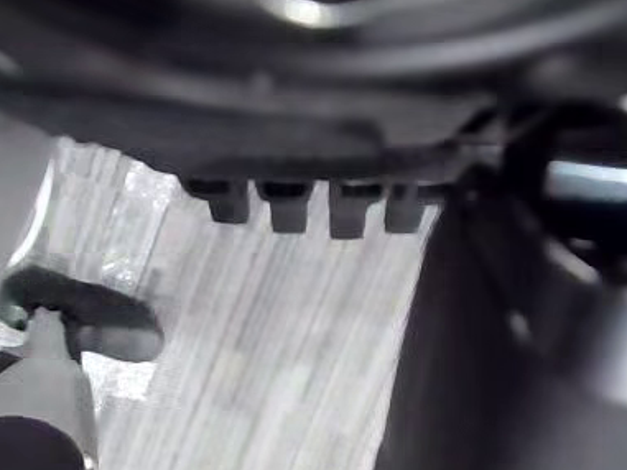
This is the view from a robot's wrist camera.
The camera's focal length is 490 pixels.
> From the camera, how far is point (237, 125)?
(A) 3.4cm
(B) 2.0cm
(C) 5.7cm
(D) 9.8cm
C
> How far away does point (422, 135) sit from the point where this was shot?
(A) 5.8cm
(B) 16.9cm
(C) 9.9cm
(D) 3.4cm
A
> How far do you reckon point (313, 354) is from point (422, 135)?
(A) 69.5cm
(B) 105.8cm
(C) 245.6cm
(D) 161.2cm
A
> How far into the scene is point (142, 280), counting from the camera?
(A) 20.9cm
(B) 12.2cm
(C) 61.9cm
(D) 36.0cm
C
> Tell me how far into the scene point (530, 290) sits, measured from the camera.
(A) 4.8cm
(B) 3.0cm
(C) 7.6cm
(D) 1.9cm
A
> depth of point (313, 354) relative to point (140, 327), how much more
(A) 45.3cm
(B) 8.3cm
(C) 14.6cm
(D) 25.7cm
C
